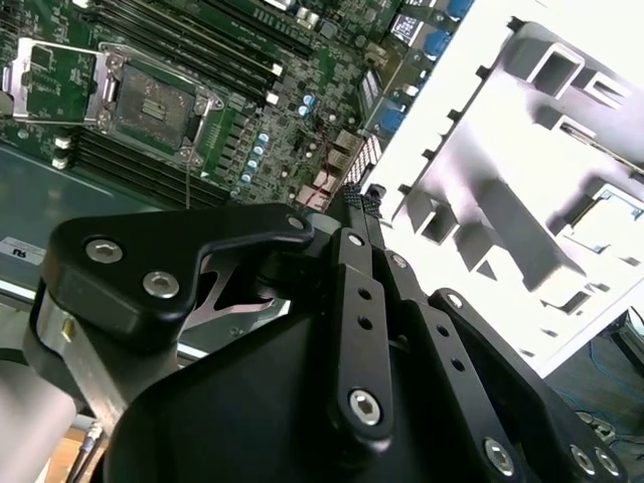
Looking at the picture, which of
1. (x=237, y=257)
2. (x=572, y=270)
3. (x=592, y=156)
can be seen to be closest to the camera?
(x=237, y=257)

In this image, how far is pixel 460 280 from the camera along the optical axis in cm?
43.9

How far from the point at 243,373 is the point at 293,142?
0.295 meters

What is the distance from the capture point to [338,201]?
156mm

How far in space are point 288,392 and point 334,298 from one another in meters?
0.025

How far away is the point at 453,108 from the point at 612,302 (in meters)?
0.304

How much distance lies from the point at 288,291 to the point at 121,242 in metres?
0.046

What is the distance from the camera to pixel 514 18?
1.001 feet

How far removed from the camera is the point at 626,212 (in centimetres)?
36.5

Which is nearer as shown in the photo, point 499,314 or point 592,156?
point 592,156

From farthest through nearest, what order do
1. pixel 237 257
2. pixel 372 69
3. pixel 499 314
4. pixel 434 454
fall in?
1. pixel 499 314
2. pixel 372 69
3. pixel 237 257
4. pixel 434 454

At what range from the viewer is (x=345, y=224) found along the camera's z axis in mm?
138

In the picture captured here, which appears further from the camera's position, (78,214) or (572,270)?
(78,214)

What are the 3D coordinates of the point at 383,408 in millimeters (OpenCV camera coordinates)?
(10, 28, 65)

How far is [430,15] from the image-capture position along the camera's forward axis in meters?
0.198

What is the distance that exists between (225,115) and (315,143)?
0.078 meters

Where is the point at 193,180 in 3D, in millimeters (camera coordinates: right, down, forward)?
(-115, -54, 363)

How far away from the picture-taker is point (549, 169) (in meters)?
0.362

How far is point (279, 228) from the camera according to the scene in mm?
107

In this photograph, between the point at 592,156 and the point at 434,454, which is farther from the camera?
the point at 592,156

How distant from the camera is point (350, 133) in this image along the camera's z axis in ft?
1.055

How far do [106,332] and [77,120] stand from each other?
337 mm

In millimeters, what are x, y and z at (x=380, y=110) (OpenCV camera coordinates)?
(33, -71, 219)
